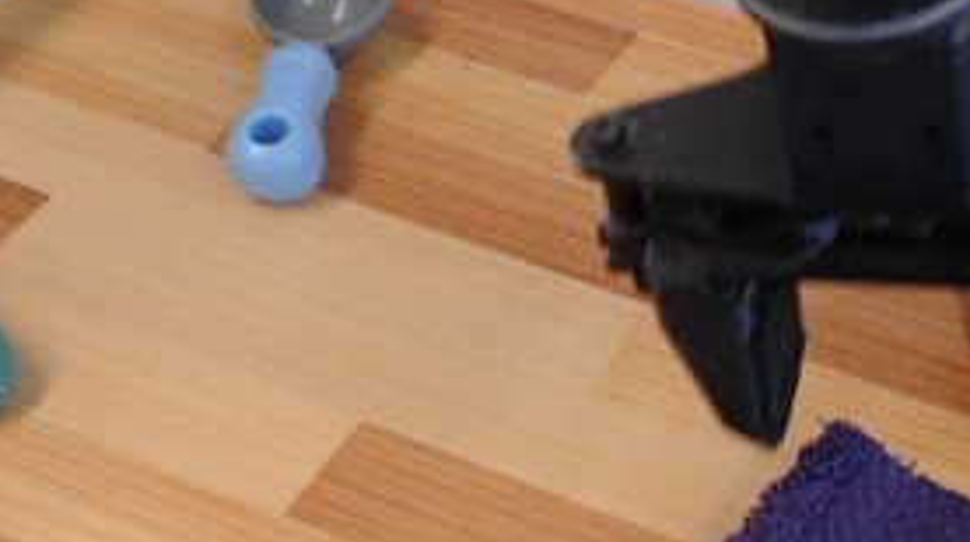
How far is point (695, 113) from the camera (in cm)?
33.2
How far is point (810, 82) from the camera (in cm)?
29.8
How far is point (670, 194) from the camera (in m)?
0.338
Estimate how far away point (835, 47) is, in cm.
27.9
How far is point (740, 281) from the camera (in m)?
0.337
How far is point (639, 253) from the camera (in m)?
0.347
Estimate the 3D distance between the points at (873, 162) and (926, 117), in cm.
1.3
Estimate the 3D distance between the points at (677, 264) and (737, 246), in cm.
1.1
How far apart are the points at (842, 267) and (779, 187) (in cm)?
2.5
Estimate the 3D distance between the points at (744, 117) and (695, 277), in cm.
2.6
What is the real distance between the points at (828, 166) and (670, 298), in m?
0.041
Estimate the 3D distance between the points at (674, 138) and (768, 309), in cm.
4.1
